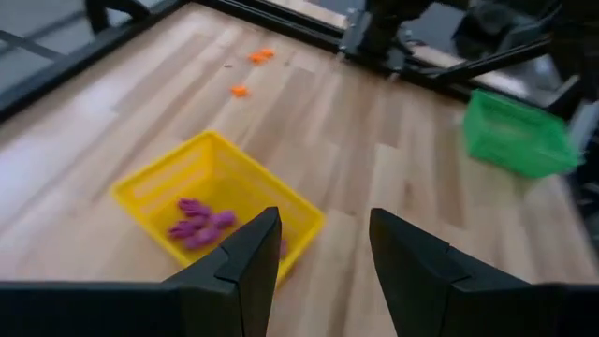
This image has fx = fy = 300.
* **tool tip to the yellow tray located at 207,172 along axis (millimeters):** 213
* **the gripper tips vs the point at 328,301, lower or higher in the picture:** higher
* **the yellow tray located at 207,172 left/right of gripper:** left
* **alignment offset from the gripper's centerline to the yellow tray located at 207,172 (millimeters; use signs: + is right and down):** (-113, 59)
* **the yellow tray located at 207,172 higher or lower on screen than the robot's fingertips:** higher
